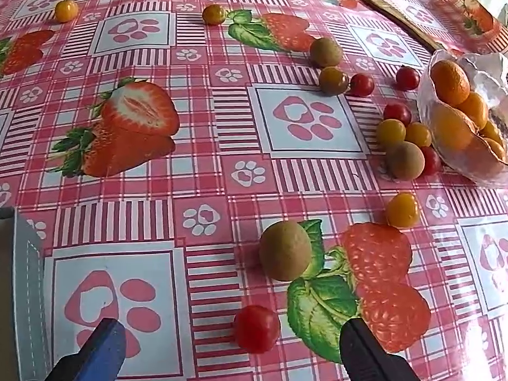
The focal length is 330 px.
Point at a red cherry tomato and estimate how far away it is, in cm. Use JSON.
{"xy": [256, 328], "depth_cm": 13.8}
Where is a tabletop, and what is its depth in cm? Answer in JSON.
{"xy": [207, 135], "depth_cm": 20.1}
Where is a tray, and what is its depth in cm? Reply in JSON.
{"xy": [30, 296], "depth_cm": 12.6}
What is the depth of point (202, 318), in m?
0.152
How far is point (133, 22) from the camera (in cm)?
25.4
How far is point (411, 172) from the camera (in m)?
0.187
